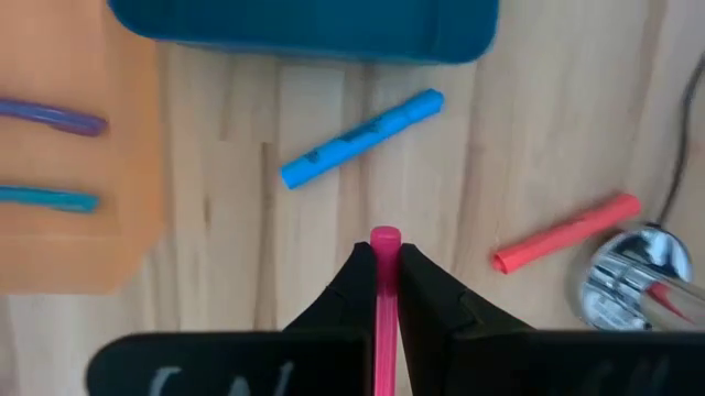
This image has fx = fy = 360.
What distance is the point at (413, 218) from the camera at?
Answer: ~27.0 cm
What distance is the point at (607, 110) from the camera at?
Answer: ~26.9 cm
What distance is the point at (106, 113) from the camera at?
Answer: ~22.8 cm
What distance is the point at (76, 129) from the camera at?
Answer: ~22.5 cm
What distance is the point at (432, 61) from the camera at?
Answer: ~18.6 cm
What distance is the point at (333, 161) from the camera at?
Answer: ~23.7 cm
